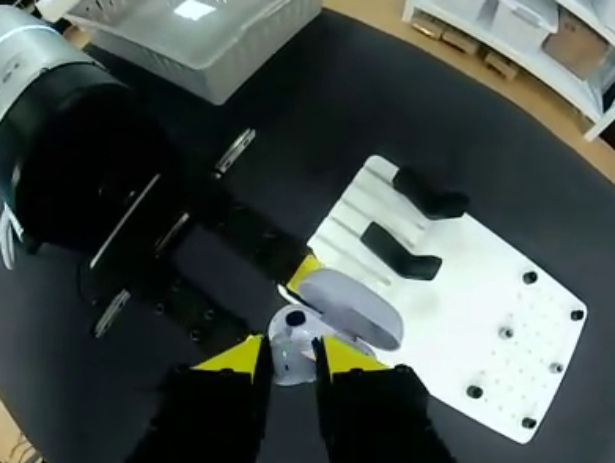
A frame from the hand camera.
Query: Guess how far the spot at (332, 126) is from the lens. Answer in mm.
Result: 327
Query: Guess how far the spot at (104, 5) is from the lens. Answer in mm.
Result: 367
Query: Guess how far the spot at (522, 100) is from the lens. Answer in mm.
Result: 1254
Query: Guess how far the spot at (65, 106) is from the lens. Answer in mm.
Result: 74
